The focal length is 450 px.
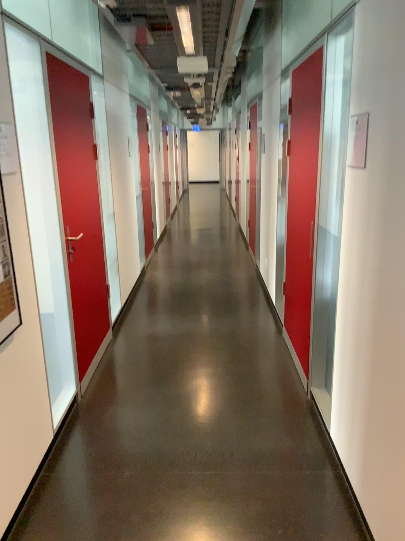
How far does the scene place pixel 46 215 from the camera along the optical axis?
2504 millimetres

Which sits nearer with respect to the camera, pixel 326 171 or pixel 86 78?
pixel 326 171

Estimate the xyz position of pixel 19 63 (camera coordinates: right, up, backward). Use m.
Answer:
(-0.86, 0.94, -2.10)

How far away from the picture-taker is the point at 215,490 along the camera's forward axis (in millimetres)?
2131

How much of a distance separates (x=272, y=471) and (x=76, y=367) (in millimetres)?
1396

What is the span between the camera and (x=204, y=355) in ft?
11.6

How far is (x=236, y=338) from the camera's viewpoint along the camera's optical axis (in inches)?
150

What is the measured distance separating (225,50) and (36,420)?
349cm

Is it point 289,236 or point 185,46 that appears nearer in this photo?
point 185,46

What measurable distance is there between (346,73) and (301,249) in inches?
46.2

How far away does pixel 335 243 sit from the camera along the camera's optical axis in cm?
245

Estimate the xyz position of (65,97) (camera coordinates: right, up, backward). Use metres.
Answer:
(-0.86, 1.06, -2.84)

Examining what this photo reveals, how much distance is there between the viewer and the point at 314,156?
274cm

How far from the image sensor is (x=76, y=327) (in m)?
2.93

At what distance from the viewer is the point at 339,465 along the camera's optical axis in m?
2.18

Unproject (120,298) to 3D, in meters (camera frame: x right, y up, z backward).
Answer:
(-0.80, -0.33, -4.43)

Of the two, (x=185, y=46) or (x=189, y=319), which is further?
(x=189, y=319)

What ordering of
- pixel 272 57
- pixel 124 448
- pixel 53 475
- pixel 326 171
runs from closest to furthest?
pixel 53 475 < pixel 124 448 < pixel 326 171 < pixel 272 57

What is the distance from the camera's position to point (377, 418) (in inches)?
66.3

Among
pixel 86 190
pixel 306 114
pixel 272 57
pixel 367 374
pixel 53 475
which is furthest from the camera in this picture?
pixel 272 57

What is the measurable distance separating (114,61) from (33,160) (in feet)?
7.46

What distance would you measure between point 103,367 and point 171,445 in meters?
1.12

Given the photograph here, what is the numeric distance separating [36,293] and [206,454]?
4.04 feet
